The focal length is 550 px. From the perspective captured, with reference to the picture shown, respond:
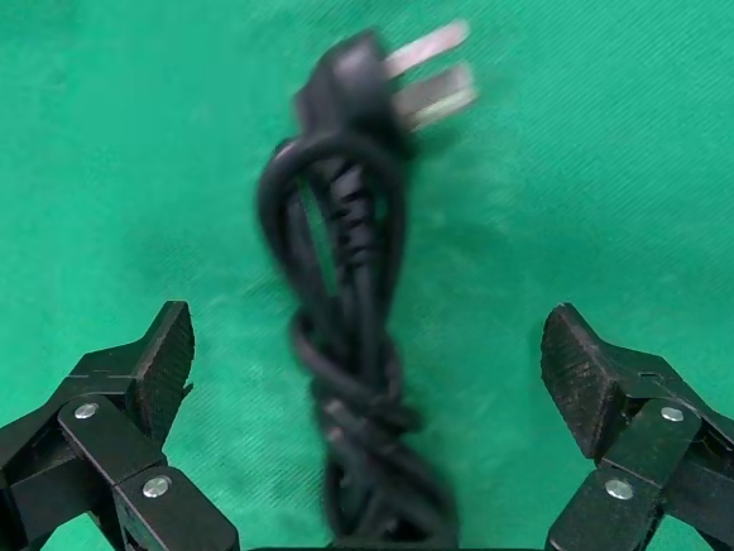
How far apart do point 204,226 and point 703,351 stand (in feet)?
0.531

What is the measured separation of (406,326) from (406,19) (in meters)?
0.097

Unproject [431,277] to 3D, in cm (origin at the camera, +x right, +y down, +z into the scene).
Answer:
(2.0, 0.1, 17.8)

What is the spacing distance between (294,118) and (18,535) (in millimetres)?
136

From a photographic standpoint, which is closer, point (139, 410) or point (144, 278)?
point (139, 410)

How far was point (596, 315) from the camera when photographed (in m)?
0.172

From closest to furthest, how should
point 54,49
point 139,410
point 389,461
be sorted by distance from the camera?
point 139,410 → point 389,461 → point 54,49

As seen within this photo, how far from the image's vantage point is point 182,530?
0.076 m

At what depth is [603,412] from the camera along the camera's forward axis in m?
0.126

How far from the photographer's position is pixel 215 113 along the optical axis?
18.3 cm

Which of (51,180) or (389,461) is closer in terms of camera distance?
(389,461)

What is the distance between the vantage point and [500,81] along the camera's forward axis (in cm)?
17.2

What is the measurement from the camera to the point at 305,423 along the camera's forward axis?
0.185 m

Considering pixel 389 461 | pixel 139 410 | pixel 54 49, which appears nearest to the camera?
pixel 139 410

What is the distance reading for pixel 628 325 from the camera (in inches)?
6.73

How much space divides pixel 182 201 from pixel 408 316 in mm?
86

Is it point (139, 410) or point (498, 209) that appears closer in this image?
point (139, 410)

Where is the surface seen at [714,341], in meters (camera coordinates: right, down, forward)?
(0.103, 0.020, 0.168)

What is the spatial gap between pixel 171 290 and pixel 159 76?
0.073 m

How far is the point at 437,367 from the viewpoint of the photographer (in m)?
0.179

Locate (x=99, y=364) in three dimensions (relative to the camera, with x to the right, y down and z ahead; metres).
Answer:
(-0.062, 0.021, 0.123)

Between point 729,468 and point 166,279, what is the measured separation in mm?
165

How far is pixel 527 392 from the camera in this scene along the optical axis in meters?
0.176
